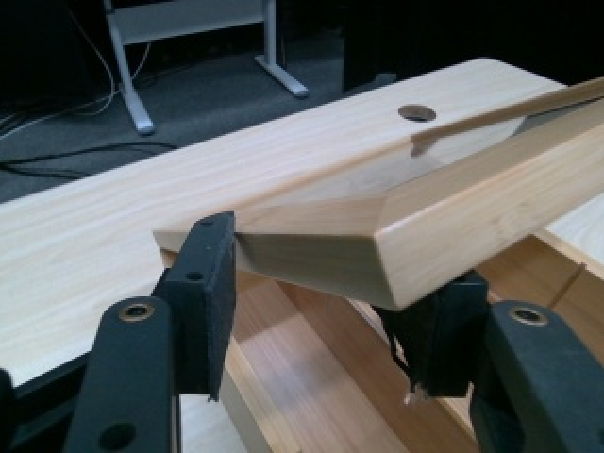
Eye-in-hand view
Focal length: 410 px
Prompt: Compute the depth of the spot at pixel <335, 99> in camera coordinates.
Response: Roughly 2.01 metres.

Prompt: I'd like to know the distance between the spot at pixel <129, 259> and the spot at pixel <202, 123>.
Response: 1.55 metres

Prompt: Based on this photo, what's the distance between the spot at pixel <144, 63> and the spot at pixel <202, 85>?
Response: 0.41 metres or so.

Prompt: What depth would a depth sensor at the camera report for the spot at pixel <504, 34>?
Response: 1.28 metres.

Prompt: What depth would a depth sensor at the camera report for the spot at pixel <144, 63>?
Response: I'd estimate 2.20 metres.

Prompt: How far away from the viewer does the spot at pixel <129, 259> sit?
Response: That's 0.35 metres.

